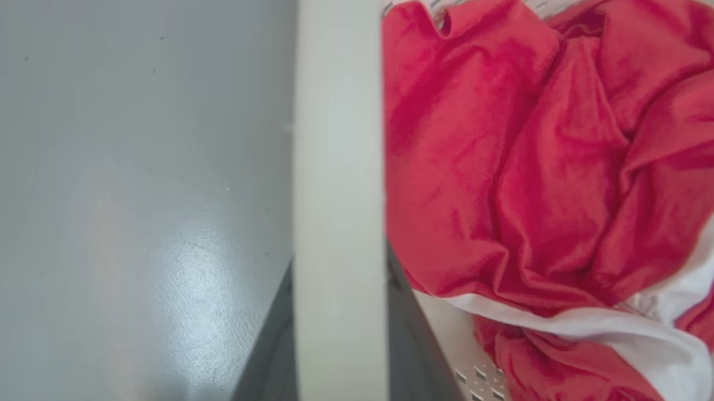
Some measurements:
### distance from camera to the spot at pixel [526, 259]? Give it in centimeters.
18.4 cm

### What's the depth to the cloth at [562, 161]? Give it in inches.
7.0 in

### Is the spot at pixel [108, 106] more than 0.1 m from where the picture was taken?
yes

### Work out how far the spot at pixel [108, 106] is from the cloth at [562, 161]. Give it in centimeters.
22.4 cm

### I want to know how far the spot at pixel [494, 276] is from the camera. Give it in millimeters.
190 mm

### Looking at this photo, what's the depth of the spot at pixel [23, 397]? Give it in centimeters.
19.7 cm

